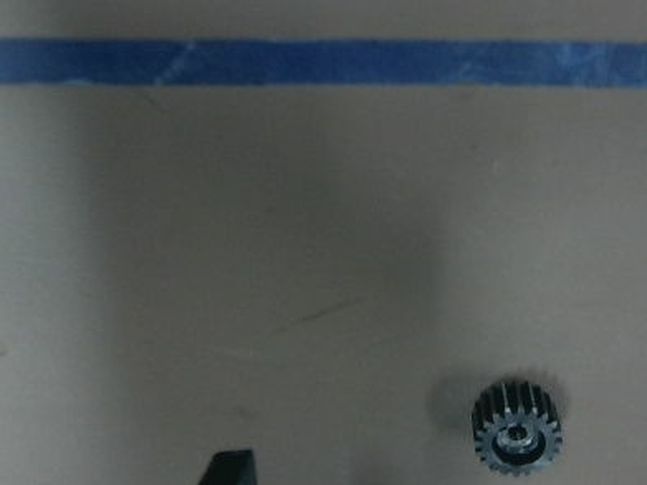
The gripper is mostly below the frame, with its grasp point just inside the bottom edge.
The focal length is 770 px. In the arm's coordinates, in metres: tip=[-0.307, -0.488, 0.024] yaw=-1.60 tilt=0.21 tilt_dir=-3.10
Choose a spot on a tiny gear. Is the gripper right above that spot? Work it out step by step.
Tiny gear: at (515, 416)
Where the gripper would land: (474, 372)
Offset right in the image ≈ 0.009 m
Offset up in the image ≈ -0.007 m
Image right, in the arm's axes = (cos(yaw), sin(yaw)) = (cos(-1.60), sin(-1.60)) = (-0.029, -1.000)
Image up, in the arm's axes = (-sin(yaw), cos(yaw)) = (1.000, -0.029)
Move = offset right × image right + offset up × image up = 0.009 × (-0.029, -1.000) + (-0.007) × (1.000, -0.029) = (-0.007, -0.009) m
Goal = tip + move = (-0.307, -0.488) + (-0.007, -0.009) = (-0.314, -0.497) m
Distance to move = √((-0.007)² + (-0.009)²) = 0.011 m
Lined up (within 0.02 m)? 0.011 < 0.02, so yes
